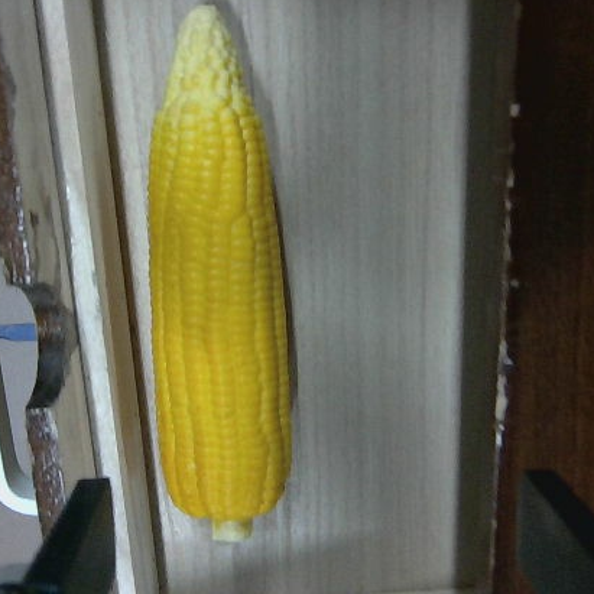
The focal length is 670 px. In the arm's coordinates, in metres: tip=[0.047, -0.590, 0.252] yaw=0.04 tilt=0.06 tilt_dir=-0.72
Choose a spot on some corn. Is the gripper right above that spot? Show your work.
Corn: pixel (217, 269)
Where the gripper would land: (286, 385)
Offset right in the picture ~ -0.022 m
Offset up in the picture ~ 0.044 m
Picture right, in the arm's axes = (cos(yaw), sin(yaw)) = (cos(0.04), sin(0.04)) = (0.999, 0.040)
Picture up, in the arm's axes = (-sin(yaw), cos(yaw)) = (-0.040, 0.999)
Move = offset right * picture right + offset up * picture up = -0.022 * (0.999, 0.040) + 0.044 * (-0.040, 0.999) = (-0.024, 0.043) m
Target = tip + move = (0.047, -0.590) + (-0.024, 0.043) = (0.023, -0.547) m
Length of the move = sqrt((-0.024)**2 + 0.043**2) = 0.049 m
Lined up (within 0.02 m)? 0.049 >= 0.02, so no
